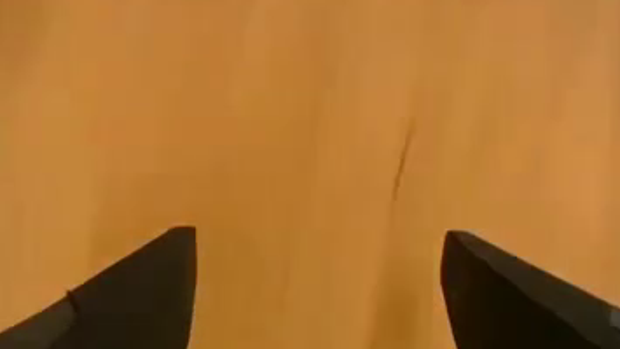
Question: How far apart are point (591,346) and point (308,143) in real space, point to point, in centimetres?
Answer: 24.5cm

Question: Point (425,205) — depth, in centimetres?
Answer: 32.9cm

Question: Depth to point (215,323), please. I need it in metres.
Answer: 0.275m

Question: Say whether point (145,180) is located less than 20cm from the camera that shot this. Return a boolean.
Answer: false

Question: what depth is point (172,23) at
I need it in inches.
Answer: 11.3in

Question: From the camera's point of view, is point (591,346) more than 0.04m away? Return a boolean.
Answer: true

